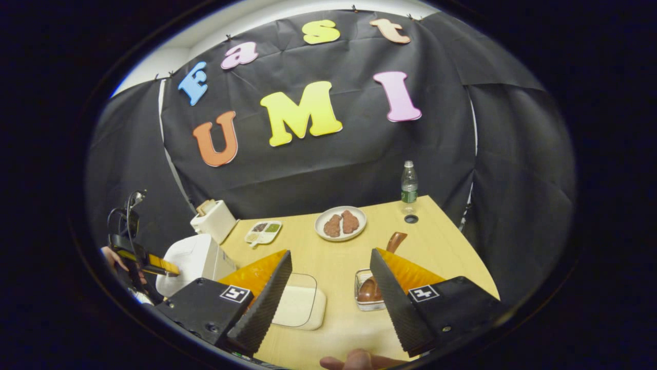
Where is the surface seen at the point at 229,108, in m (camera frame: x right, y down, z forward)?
(-0.533, -0.484, 0.658)

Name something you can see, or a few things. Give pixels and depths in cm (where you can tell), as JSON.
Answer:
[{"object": "wire chopstick holder", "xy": [362, 303]}, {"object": "cooker", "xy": [192, 262]}, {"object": "wooden spoon", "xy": [395, 240], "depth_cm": 29.5}, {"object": "water bottle", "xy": [409, 187]}]

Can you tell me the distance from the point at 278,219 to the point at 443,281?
78.7 cm

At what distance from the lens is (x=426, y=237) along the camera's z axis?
44.9cm

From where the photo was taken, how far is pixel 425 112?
645 mm

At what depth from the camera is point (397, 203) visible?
0.678 metres

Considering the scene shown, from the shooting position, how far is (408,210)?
1.923ft

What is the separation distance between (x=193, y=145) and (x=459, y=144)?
1.543m

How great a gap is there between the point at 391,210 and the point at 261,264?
2.034ft

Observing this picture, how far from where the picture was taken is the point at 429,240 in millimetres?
431

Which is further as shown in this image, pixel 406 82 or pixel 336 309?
pixel 406 82

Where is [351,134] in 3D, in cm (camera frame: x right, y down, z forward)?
(10.4, -28.5, 72.6)

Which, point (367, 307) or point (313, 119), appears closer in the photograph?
point (367, 307)

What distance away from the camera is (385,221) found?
593 millimetres

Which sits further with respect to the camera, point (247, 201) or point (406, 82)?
point (247, 201)

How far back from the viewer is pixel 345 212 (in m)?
0.690

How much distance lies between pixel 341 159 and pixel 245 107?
23.38 inches

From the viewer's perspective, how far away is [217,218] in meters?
0.658
